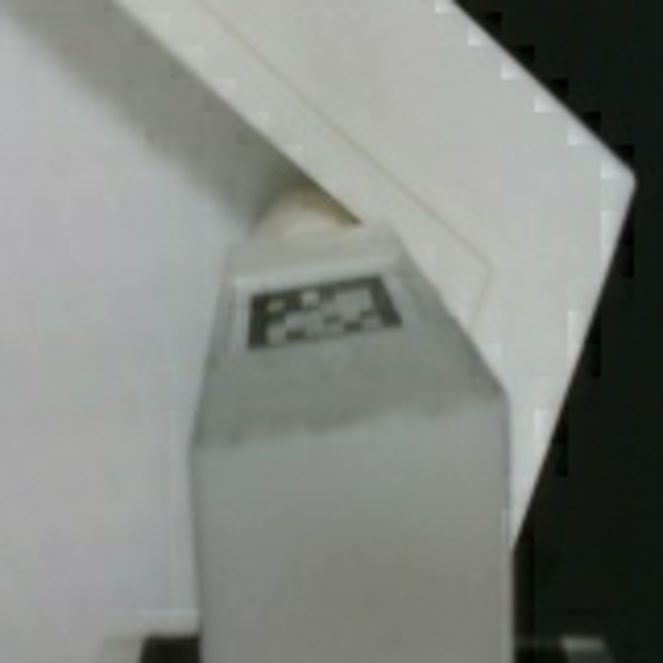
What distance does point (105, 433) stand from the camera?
0.494 ft

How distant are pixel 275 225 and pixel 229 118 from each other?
0.060ft

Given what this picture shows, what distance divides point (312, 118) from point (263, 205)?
1.18 inches

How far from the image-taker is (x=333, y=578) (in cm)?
6.3

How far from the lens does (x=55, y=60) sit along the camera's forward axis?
0.453ft

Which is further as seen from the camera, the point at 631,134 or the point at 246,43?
the point at 631,134

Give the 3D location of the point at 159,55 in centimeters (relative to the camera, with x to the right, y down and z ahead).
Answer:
(-3.7, -3.3, 13.9)

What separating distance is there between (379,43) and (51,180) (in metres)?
0.07

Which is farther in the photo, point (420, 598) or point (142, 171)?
point (142, 171)

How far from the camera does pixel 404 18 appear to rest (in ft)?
0.38

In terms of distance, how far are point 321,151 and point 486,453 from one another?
6.3cm

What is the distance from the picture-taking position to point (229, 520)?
0.06 meters

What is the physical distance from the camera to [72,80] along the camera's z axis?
139 millimetres

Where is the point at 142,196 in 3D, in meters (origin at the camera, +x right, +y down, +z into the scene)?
(-0.042, -0.017, 0.143)

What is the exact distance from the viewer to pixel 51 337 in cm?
14.7

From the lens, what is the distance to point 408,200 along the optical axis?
12.2 cm

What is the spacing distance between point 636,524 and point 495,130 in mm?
79

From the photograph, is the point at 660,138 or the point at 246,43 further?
the point at 660,138

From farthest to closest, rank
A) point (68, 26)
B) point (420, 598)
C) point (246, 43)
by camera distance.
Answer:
point (68, 26), point (246, 43), point (420, 598)

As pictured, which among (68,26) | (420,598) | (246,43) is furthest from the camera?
(68,26)

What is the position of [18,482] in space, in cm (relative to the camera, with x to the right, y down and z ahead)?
(-7.3, 2.0, 15.1)

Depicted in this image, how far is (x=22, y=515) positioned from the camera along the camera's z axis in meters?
0.15
